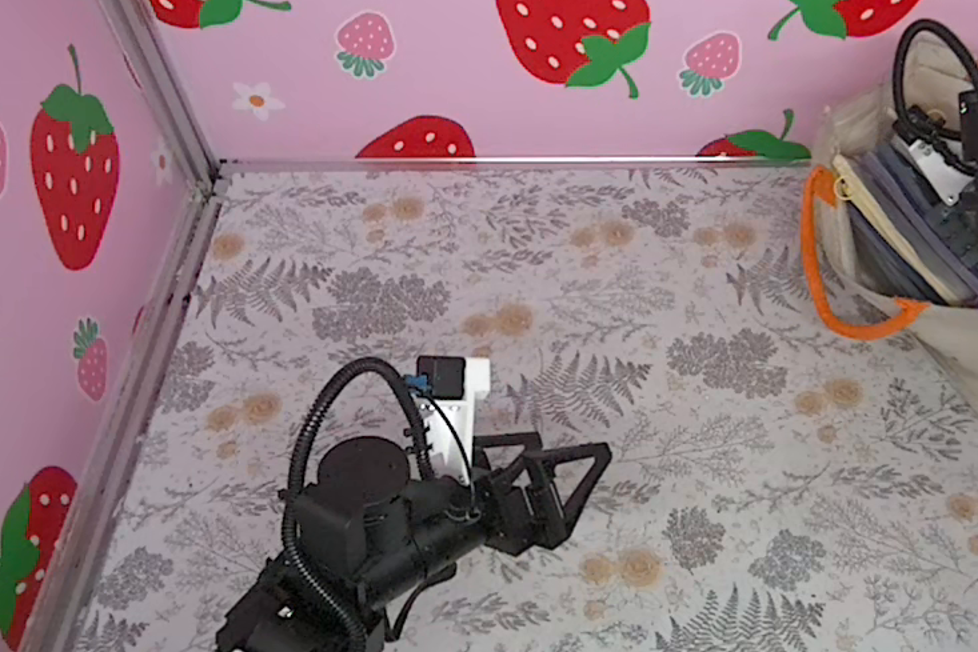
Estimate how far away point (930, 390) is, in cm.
103.2
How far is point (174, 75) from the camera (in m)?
1.148
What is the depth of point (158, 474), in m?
0.970
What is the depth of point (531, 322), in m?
1.085
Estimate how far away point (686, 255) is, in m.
1.147
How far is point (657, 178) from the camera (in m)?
1.232
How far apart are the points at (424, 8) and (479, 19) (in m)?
0.063
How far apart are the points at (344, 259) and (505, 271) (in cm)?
19.1
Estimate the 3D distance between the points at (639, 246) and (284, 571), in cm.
62.0
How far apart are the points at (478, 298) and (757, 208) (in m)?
0.360
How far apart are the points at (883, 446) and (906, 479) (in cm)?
4.1
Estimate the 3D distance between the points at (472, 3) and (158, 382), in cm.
54.1
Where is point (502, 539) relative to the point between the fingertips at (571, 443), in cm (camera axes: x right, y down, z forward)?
-4.6, 5.3, -8.0
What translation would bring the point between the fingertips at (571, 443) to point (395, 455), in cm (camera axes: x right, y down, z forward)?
-10.6, -2.0, -14.9
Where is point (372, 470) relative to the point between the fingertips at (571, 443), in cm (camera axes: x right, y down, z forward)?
-11.7, -1.3, -16.0
